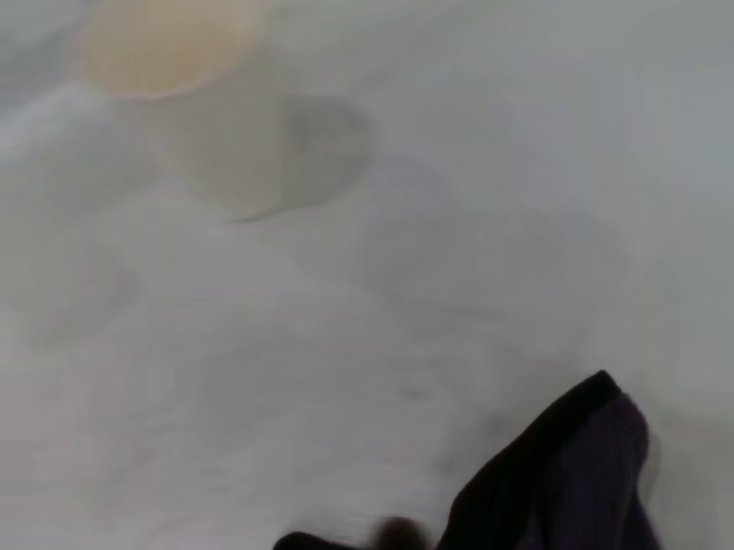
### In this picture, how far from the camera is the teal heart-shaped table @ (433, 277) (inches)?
I don't see any teal heart-shaped table in this image.

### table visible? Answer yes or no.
Yes.

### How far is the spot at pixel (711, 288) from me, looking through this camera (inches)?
10.7 in.

